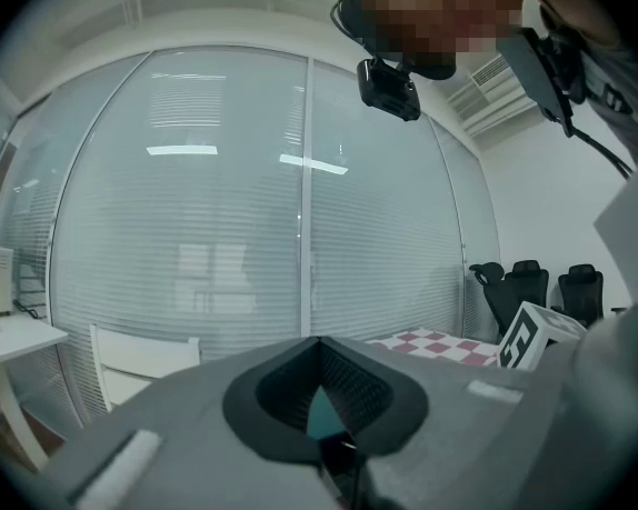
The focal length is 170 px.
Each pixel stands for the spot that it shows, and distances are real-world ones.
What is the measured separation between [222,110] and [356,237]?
0.730 metres

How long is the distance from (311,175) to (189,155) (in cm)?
44.0

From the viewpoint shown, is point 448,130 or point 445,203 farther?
point 448,130

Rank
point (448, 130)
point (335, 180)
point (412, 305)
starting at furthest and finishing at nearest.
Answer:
point (448, 130)
point (412, 305)
point (335, 180)

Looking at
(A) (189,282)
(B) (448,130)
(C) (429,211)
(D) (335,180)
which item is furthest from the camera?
(B) (448,130)

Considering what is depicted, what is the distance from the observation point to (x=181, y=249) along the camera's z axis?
1.340 ft

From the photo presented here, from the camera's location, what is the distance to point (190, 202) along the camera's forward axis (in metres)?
0.425

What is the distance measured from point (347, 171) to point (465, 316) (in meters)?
1.203

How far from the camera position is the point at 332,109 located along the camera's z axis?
2.141 feet

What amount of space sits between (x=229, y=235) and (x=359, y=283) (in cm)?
47.8

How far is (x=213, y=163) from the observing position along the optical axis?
456 mm

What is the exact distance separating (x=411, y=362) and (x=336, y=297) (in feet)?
1.721

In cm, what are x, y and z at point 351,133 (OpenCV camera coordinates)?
(15.6, -56.6, 67.4)

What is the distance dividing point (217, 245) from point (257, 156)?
334 millimetres

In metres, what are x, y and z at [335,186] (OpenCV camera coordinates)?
(0.063, -0.266, 0.615)

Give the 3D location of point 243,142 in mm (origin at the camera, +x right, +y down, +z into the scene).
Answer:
(-265, -399, 497)

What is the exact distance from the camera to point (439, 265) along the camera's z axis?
2.657 ft

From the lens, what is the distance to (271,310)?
0.493 meters

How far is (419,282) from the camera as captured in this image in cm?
73.8

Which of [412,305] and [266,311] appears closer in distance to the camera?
[266,311]

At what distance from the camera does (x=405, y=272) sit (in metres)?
0.706

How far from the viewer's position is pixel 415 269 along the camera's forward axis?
731 mm
